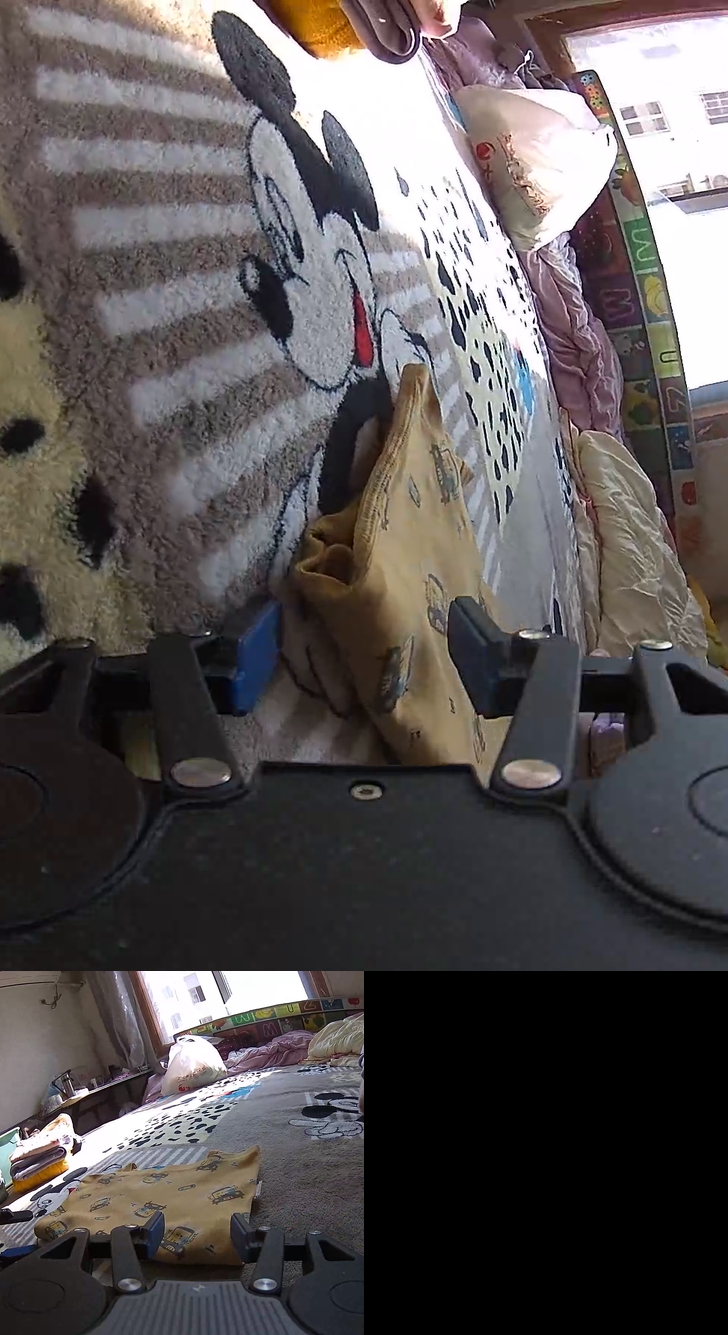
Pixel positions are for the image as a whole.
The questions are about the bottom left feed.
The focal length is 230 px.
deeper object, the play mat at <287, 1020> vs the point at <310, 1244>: play mat at <287, 1020>
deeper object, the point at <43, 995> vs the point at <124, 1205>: point at <43, 995>
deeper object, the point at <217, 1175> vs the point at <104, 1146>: point at <104, 1146>
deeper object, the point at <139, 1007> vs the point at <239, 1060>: point at <139, 1007>
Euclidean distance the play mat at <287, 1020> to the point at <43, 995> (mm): 2330
